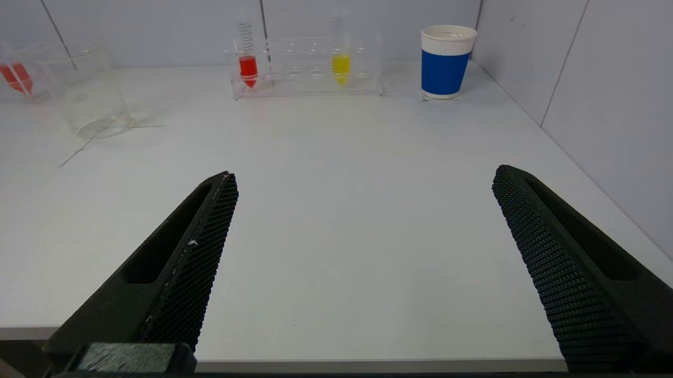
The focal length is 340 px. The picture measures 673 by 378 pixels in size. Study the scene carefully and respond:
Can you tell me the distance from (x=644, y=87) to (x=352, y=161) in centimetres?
27.5

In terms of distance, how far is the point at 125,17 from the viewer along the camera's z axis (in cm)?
63.9

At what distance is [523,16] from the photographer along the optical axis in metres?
0.48

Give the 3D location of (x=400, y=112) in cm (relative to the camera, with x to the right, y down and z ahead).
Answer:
(8.8, -11.7, 49.4)

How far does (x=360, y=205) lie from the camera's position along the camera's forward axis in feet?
1.10

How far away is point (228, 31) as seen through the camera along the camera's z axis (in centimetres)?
64.9

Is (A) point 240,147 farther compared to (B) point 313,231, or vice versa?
(A) point 240,147

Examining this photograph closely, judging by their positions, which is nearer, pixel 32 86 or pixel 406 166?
pixel 406 166

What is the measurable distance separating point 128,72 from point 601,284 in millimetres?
808

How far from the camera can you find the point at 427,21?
0.64 metres

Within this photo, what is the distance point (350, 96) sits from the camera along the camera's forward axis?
0.54 metres

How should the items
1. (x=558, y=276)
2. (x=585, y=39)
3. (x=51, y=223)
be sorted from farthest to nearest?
(x=585, y=39) → (x=51, y=223) → (x=558, y=276)

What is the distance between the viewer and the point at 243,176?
378 millimetres

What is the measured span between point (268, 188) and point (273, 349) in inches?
6.93

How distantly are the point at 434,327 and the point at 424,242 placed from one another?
7.9 centimetres

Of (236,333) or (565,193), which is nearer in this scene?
(236,333)

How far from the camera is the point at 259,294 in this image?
0.26 metres

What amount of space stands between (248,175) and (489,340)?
0.918 feet

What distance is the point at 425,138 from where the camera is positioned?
433 millimetres

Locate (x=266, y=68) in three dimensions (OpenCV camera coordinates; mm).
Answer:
(-117, -201, 548)

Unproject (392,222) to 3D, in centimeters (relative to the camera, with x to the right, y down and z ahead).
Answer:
(4.9, 2.7, 31.5)

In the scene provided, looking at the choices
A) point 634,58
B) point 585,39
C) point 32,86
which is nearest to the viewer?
point 634,58

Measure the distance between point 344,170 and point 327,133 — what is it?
0.09 metres
